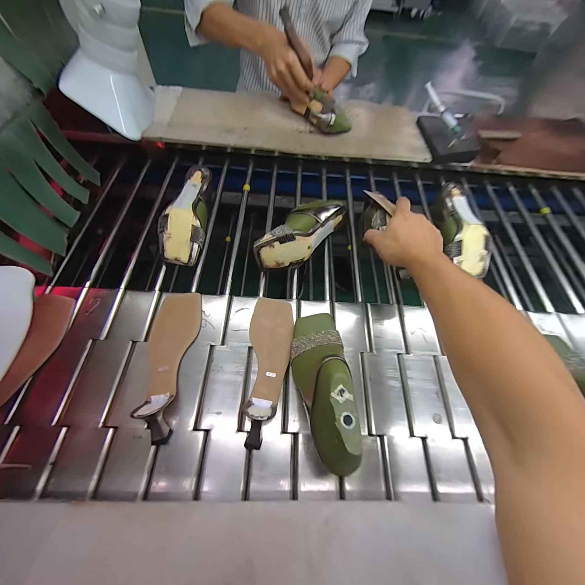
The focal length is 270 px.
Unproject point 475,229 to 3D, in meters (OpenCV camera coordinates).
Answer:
(0.375, -0.130, 0.547)

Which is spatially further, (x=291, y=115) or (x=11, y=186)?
(x=291, y=115)

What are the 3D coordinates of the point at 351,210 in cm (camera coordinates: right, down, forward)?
(14.1, -19.7, 64.1)

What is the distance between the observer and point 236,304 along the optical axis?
0.485 m

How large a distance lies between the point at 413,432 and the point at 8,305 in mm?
548

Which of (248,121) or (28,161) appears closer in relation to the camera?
(28,161)

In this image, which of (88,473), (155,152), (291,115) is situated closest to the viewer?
(88,473)

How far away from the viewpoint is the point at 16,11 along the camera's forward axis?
14.57 inches

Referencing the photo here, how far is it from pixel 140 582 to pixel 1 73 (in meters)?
0.646

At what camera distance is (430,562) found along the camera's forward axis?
28.9 cm

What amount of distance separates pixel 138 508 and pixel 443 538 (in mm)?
345

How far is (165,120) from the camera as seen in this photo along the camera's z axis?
670mm

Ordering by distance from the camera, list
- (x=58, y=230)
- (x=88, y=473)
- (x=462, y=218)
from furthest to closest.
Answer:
(x=462, y=218), (x=58, y=230), (x=88, y=473)

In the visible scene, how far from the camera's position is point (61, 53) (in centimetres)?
44.0

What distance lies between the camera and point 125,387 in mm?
408

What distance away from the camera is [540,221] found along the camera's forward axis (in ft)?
2.235

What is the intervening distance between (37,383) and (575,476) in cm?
61.9

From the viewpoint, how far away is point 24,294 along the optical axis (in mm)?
312

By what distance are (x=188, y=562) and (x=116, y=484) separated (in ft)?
0.479

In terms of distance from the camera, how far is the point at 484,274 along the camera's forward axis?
1.791 feet

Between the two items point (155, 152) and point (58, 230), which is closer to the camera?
point (58, 230)

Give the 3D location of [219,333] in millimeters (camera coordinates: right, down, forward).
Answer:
(-127, 72, 461)

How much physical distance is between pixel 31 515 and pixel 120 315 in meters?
0.270
